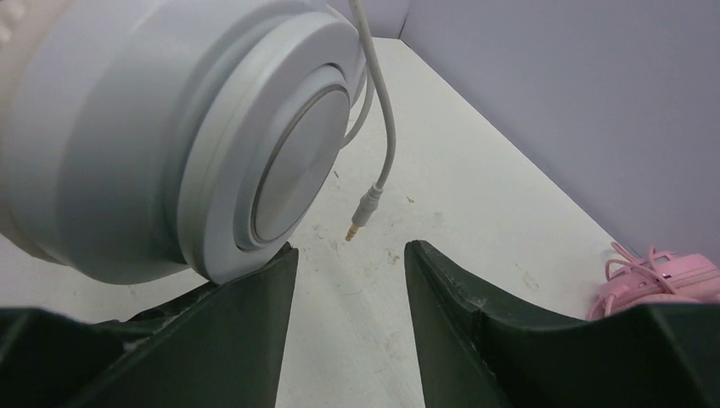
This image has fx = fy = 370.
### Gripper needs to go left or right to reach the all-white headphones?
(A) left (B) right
(A)

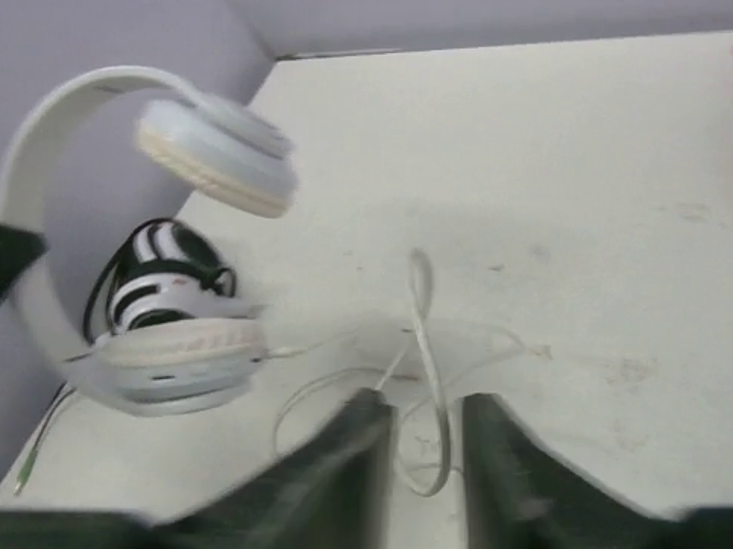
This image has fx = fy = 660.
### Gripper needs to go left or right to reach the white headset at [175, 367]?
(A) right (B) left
(B)

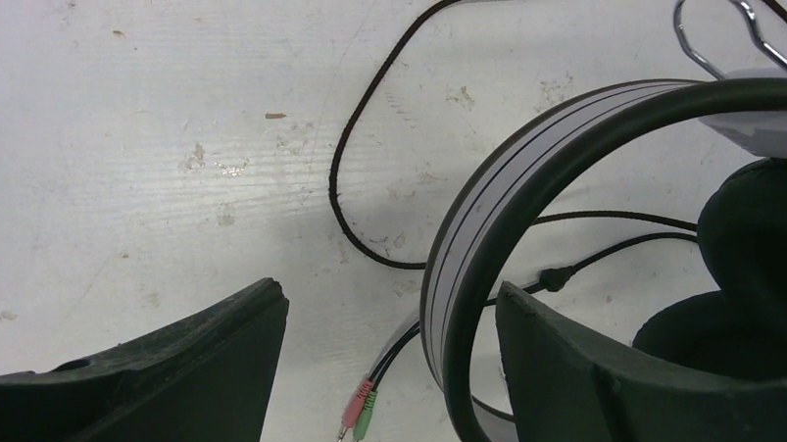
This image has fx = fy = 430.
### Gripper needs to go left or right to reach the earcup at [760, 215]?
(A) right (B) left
(A)

